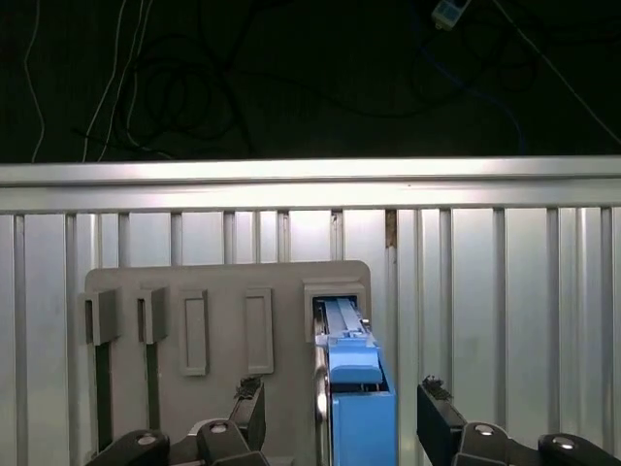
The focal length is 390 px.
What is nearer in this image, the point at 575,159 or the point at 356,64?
the point at 575,159

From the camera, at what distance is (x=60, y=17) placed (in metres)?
1.138

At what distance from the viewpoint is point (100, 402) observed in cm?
27.1

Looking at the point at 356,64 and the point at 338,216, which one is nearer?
the point at 338,216

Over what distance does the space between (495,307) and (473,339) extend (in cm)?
2.9

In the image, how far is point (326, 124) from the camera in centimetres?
110.7

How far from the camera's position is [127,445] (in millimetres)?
96

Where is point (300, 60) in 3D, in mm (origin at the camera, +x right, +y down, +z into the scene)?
(-29, -511, 1104)

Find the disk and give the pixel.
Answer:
(356, 373)

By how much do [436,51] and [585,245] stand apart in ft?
3.255

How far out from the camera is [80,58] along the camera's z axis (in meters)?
1.136

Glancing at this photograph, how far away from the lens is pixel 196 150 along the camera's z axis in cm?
112.0

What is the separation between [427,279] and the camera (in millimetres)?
284

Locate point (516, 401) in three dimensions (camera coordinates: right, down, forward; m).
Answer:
(0.154, 0.122, 0.283)

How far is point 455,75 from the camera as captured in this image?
3.608ft

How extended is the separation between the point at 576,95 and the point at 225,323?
1.264 meters

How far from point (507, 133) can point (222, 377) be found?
1.117 metres
